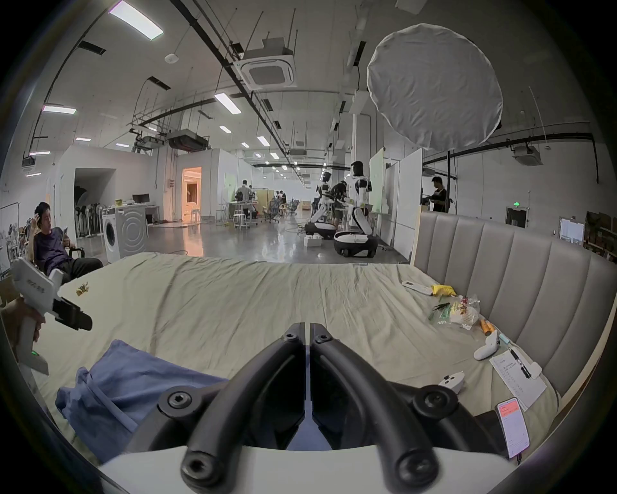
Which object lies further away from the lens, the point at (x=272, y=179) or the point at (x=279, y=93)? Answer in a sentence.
Between the point at (x=272, y=179) and the point at (x=279, y=93), the more distant from the lens is the point at (x=272, y=179).
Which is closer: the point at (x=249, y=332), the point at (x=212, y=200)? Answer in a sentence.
In the depth comparison of the point at (x=249, y=332) and the point at (x=212, y=200), the closer one is the point at (x=249, y=332).
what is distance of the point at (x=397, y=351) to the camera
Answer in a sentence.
The distance from the camera to the point at (x=397, y=351) is 1.2 feet.
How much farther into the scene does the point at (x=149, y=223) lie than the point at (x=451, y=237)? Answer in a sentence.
The point at (x=149, y=223) is farther from the camera than the point at (x=451, y=237) by 14.8 feet.
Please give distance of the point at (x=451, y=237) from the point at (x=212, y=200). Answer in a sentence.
The point at (x=451, y=237) and the point at (x=212, y=200) sit about 23.3 feet from each other.
